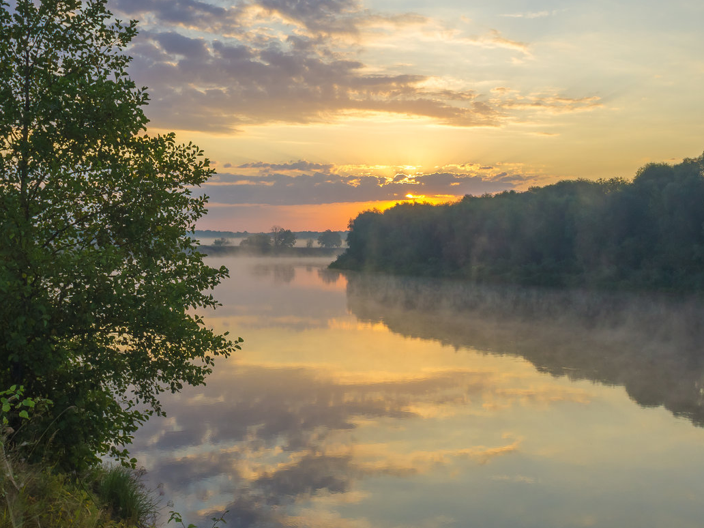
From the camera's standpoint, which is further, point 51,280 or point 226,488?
point 226,488

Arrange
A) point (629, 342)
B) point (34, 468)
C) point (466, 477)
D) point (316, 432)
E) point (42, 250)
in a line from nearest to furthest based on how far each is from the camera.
point (34, 468) → point (42, 250) → point (466, 477) → point (316, 432) → point (629, 342)

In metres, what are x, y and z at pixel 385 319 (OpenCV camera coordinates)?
(2.96, 4.88, 56.96)

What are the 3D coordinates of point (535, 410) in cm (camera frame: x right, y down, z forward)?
(760, 605, 2692)

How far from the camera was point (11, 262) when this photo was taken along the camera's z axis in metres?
11.8

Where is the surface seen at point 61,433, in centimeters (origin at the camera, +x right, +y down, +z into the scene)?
(-550, 321, 1226)

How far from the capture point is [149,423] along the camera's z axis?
24.0m

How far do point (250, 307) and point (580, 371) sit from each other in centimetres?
3855

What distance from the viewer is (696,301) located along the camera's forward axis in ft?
215

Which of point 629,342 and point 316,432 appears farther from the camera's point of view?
point 629,342

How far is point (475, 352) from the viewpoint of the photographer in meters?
40.7

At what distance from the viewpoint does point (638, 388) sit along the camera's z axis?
31066 mm

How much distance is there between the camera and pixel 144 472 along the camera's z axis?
18.2 metres

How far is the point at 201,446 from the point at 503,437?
10460mm

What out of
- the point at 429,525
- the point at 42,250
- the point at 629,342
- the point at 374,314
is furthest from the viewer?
the point at 374,314

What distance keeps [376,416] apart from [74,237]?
49.9ft

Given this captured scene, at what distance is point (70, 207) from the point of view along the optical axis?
557 inches

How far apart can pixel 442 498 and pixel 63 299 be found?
10.8m

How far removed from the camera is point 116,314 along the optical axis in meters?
13.7

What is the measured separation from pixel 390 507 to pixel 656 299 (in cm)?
6109

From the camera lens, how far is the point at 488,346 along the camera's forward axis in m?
42.7

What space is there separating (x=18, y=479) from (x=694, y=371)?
35221 millimetres
